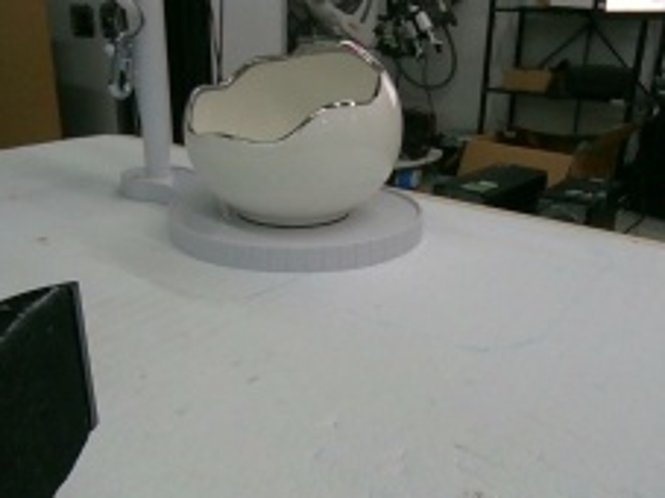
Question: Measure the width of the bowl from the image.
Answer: About 4.9 inches

